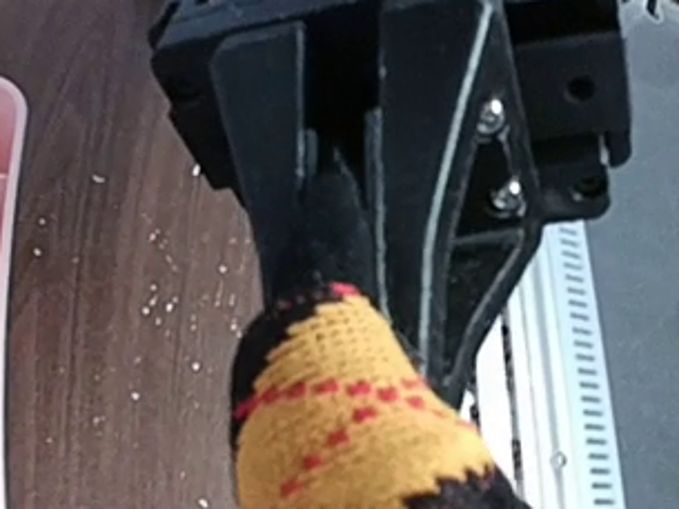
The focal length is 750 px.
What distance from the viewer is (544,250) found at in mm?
572

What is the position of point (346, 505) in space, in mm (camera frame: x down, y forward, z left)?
(25, 73, 0)

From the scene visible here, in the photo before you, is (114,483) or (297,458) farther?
(114,483)

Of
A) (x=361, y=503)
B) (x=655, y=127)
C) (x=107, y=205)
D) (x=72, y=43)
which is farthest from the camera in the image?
(x=655, y=127)

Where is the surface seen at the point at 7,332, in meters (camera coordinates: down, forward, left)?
(0.046, 0.417, 0.198)

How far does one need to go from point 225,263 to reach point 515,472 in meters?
0.23

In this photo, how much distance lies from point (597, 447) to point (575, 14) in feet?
1.40

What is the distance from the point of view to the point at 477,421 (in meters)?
0.48

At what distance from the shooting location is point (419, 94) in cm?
11.8

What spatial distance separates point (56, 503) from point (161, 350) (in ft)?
0.37

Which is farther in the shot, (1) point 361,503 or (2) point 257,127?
(2) point 257,127

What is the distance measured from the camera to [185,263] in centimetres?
47.6

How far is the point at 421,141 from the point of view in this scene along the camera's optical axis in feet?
0.38

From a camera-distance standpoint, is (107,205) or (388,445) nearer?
(388,445)

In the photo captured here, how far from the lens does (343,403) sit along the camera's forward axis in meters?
0.08

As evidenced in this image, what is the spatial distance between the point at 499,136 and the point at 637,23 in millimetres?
765

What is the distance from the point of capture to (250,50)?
134 mm

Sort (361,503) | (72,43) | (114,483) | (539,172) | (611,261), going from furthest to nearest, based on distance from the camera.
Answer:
(611,261) → (72,43) → (114,483) → (539,172) → (361,503)

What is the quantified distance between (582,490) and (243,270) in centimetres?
27.2

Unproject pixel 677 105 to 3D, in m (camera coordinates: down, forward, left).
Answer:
(-0.161, 0.734, -0.360)

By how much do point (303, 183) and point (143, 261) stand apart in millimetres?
366

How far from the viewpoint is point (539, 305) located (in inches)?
21.40

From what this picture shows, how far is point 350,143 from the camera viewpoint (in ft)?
0.47
